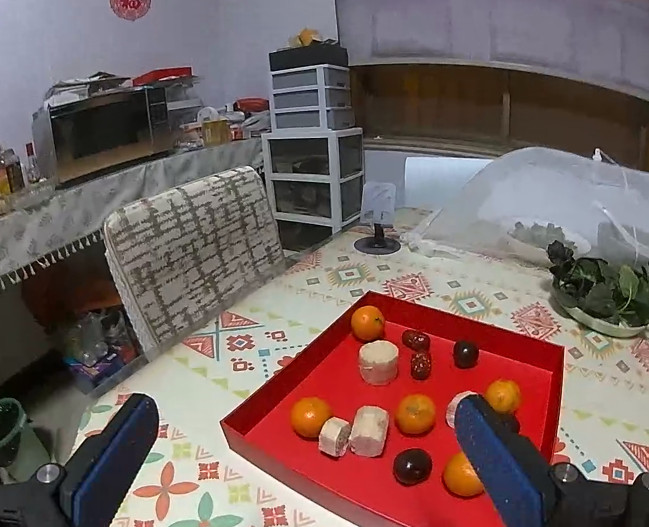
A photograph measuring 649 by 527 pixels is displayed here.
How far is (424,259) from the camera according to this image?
1.833 ft

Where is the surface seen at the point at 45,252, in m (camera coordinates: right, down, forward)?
(-0.849, -0.054, 0.829)

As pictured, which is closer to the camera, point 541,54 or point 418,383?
point 418,383

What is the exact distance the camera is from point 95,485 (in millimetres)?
55

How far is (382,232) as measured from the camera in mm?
621

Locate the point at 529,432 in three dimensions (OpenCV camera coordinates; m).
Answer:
(0.177, 0.139, 0.237)

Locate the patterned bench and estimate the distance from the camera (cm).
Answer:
[198,254], 63.7 cm

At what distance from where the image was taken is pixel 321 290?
48.3cm

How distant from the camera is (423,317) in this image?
1.212ft

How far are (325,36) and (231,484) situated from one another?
182.2 centimetres

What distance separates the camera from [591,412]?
243 millimetres

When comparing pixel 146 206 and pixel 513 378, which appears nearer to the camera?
pixel 513 378

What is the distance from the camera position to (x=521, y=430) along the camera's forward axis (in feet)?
0.791

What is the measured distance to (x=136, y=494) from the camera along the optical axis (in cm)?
19.7

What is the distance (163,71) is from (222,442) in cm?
166.1

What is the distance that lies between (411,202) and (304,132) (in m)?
0.687

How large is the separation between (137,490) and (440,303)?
39.6cm

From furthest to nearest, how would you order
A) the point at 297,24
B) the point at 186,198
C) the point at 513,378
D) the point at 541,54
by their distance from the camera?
the point at 297,24 > the point at 541,54 > the point at 186,198 > the point at 513,378
